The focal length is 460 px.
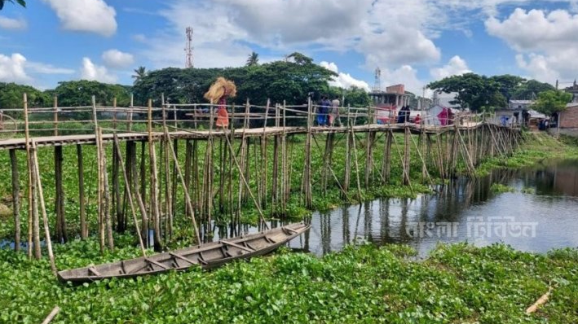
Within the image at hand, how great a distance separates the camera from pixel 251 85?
4116 centimetres

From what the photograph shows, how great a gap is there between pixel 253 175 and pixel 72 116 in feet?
93.1

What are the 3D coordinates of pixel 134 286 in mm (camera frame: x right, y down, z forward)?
(-2868, 2314, 8579)

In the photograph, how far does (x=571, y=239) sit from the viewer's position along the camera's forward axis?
14553mm

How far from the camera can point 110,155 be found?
2298 centimetres

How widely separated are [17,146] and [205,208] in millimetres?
6067

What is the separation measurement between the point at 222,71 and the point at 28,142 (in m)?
38.3

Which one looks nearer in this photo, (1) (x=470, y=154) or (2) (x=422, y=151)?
(2) (x=422, y=151)

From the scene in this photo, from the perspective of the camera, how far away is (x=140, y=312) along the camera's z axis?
7.32m

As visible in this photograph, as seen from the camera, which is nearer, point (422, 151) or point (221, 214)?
point (221, 214)

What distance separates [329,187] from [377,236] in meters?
5.58

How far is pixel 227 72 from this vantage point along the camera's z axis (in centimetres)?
4592

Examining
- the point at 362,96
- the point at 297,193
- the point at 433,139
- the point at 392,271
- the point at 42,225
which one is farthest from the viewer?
the point at 362,96

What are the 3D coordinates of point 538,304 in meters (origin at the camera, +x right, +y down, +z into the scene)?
(4.65, 2.67, 8.55)

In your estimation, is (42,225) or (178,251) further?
(42,225)

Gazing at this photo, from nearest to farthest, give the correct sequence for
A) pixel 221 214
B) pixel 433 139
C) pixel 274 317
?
pixel 274 317, pixel 221 214, pixel 433 139

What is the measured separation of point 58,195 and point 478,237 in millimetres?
12269

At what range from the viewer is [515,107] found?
61.8 meters

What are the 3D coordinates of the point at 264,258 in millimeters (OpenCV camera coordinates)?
(-603, 2382, 11346)

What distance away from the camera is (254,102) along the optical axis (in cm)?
4291

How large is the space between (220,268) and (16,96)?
117 ft

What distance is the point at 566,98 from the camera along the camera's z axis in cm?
4858

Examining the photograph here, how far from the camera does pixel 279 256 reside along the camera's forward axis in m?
11.0
